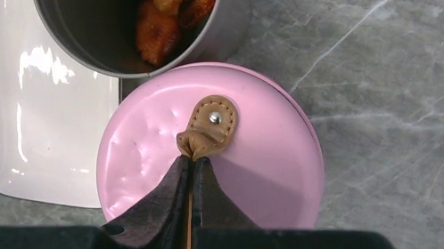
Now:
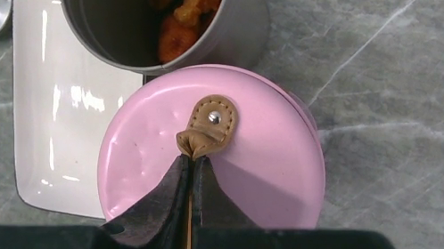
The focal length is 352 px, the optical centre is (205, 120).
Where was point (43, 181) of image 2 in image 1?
[13, 170]
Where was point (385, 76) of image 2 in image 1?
[363, 68]
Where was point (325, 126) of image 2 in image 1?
hidden
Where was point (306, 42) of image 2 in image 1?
[287, 30]
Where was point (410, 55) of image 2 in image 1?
[388, 48]
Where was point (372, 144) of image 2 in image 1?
[347, 134]
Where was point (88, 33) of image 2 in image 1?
[64, 30]
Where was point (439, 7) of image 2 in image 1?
[419, 1]
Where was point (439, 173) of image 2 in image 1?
[408, 162]
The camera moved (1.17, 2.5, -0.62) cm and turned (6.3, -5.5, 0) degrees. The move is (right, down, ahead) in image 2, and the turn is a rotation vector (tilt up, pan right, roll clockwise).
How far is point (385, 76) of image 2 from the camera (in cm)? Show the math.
Same point in image 1: (363, 68)
Lens distortion: small
Corrected for the turn = (363, 68) rotated by (-6.3, 5.5, 0) degrees = (404, 106)
Shift in y = 106 - 76 = 30 px
Pixels from centre = 106 - 120 = -14 px
Depth = (focal length * move down - pixels from centre * move ahead) / shift = (352 * 2.5 - (-14) * (-0.62)) / 30 = (880 - 8.68) / 30 = 871.32 / 30 = 29.0 cm
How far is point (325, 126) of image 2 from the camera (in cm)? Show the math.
Same point in image 1: hidden, so can't triangulate
Depth by eye ~ 31.2 cm
